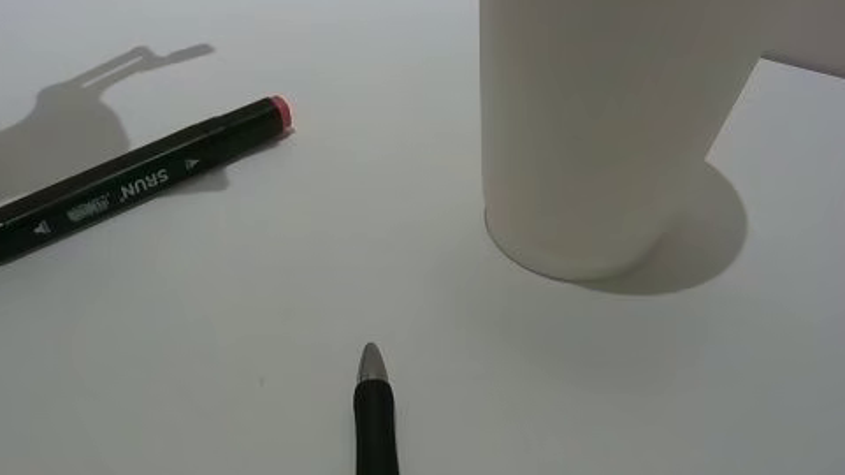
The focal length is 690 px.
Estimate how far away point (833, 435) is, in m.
0.205
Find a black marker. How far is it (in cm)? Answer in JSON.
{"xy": [21, 227], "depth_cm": 25.0}
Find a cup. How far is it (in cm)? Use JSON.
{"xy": [631, 7], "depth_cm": 15.6}
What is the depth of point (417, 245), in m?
0.261
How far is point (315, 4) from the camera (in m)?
0.378
